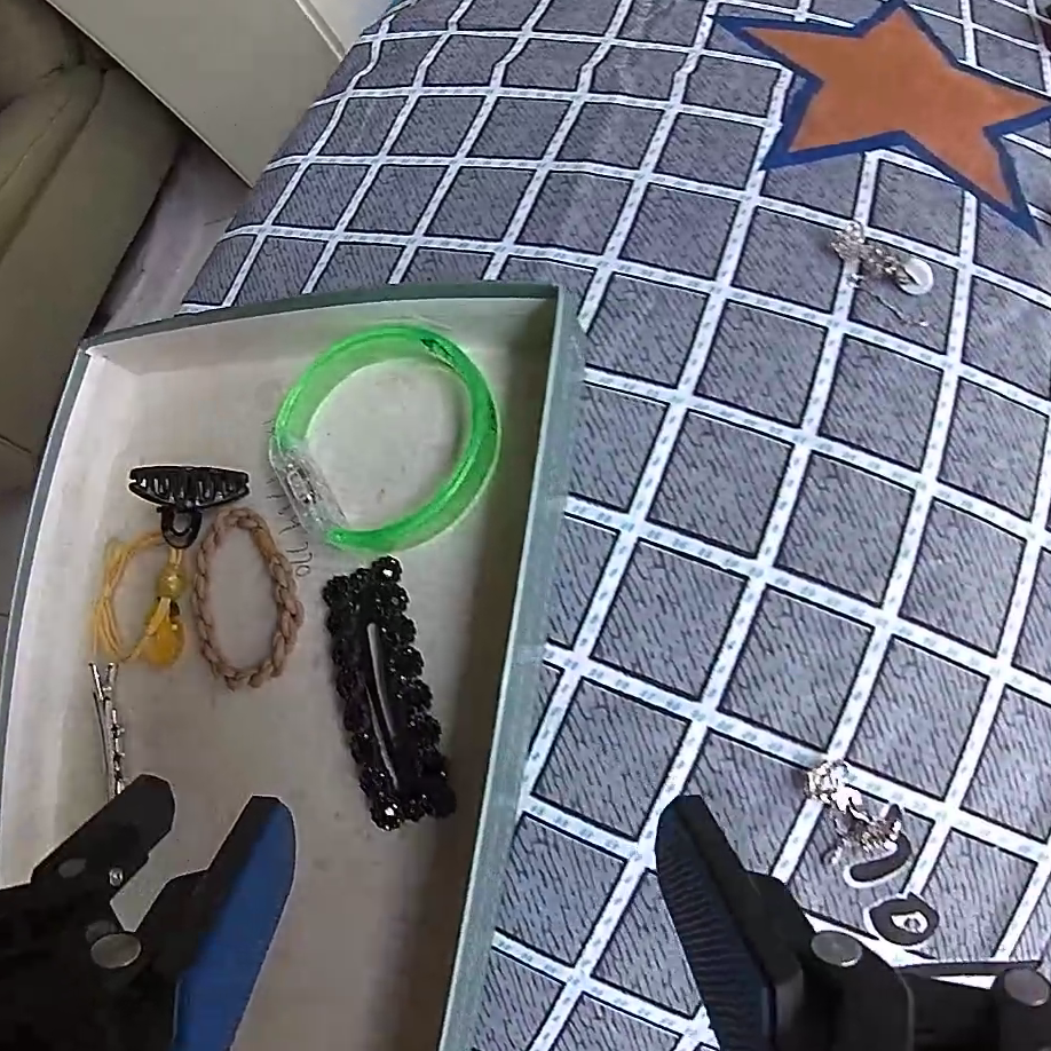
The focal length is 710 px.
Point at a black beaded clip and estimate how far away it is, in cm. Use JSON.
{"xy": [389, 694], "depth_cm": 21.4}
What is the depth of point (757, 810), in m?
0.18
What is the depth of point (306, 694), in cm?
23.1
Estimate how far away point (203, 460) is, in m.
0.26
